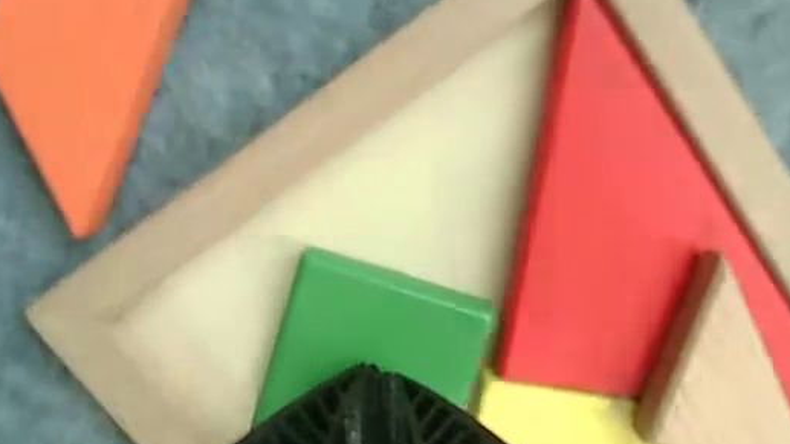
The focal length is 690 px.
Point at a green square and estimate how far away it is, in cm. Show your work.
Pixel: (378, 327)
Endpoints: (276, 333), (473, 389)
Size in pixels = sqrt((473 - 276)^2 + (389 - 333)^2) = 205 px
Real size: about 3.5 cm
Depth = focal length * real size / size in pixels = 690 * 3.5 / 205 = 11.8 cm
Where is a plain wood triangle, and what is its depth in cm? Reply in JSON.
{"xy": [722, 382], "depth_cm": 11.2}
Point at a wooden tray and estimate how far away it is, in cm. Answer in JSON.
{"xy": [301, 124], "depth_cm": 10.8}
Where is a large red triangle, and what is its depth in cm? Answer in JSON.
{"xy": [619, 200], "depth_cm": 11.2}
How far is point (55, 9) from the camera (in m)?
0.101
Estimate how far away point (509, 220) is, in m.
0.119
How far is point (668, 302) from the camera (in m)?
0.116
